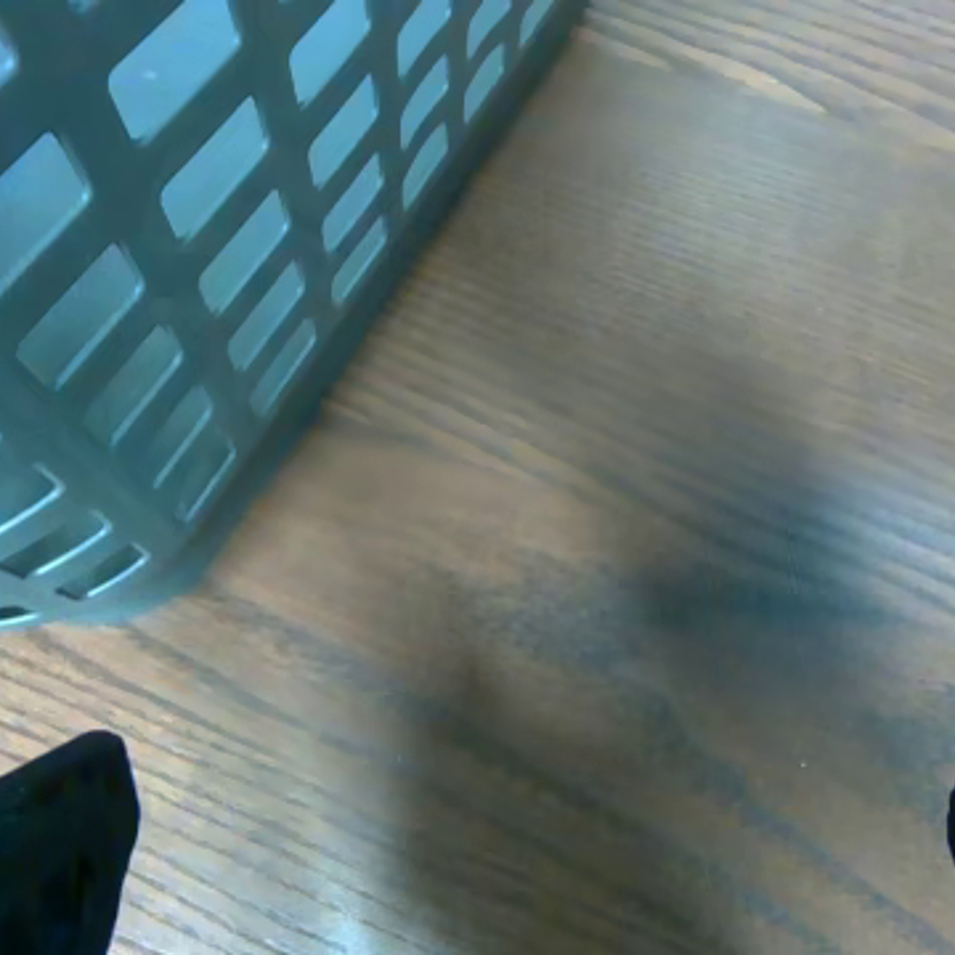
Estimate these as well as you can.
Input: I need to line up with the grey basket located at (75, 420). How far sideways?
A. 75 millimeters to the right
B. 75 millimeters to the left
Output: B.
Input: Going 30 millimeters along the direction the fingers point: short of the grey basket still?
A. Yes
B. No
Output: A.
